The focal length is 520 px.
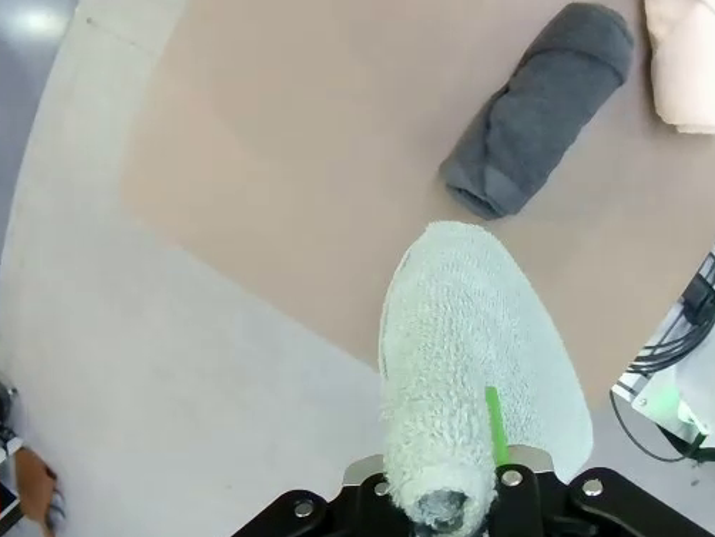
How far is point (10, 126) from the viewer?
164.3 cm

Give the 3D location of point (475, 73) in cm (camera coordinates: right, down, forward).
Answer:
(10.6, -18.1, 44.6)

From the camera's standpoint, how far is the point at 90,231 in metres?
1.637

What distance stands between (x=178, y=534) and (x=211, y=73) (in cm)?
207.3

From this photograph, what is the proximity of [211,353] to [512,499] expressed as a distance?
5.384ft

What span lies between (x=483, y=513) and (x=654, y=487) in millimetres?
1740

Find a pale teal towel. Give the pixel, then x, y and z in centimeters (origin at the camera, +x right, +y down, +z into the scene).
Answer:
(460,359), at (2.9, 2.5, 14.0)

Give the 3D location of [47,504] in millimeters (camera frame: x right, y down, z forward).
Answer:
(-1611, 1191, 2124)

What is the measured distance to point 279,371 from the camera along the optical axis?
5.239 ft

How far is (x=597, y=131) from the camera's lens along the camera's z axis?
43.3cm

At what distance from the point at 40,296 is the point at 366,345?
177.7cm

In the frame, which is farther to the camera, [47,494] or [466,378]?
[47,494]

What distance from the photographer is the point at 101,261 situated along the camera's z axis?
5.438 feet

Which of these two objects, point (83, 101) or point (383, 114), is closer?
point (383, 114)

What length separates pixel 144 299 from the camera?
165.0 centimetres

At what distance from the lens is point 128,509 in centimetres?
198.6

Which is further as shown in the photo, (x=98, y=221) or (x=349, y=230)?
(x=98, y=221)

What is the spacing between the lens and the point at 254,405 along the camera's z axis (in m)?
1.655
